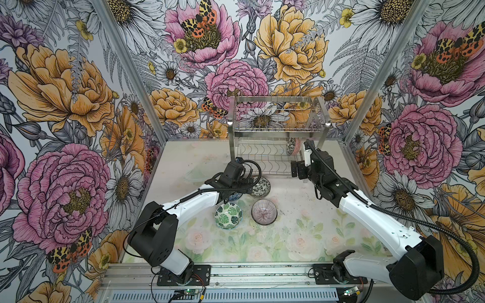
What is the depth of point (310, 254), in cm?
81.0
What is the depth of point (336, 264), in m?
0.679
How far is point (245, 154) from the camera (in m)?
1.110
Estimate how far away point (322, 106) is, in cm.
79.3
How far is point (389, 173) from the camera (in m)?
0.922
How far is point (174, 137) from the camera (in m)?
1.254
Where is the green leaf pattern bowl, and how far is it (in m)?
(228, 215), 0.880 m
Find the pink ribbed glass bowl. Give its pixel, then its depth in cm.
(264, 212), 89.8 cm
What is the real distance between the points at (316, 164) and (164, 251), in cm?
48.3
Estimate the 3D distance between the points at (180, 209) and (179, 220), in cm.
2.8
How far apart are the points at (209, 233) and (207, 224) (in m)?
0.039
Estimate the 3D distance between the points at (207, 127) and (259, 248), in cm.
75.3
